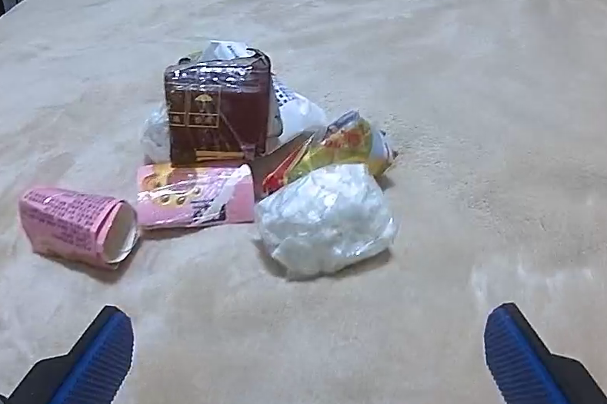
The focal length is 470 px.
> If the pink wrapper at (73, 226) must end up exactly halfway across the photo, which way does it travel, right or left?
Right
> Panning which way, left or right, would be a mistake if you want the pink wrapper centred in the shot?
Right
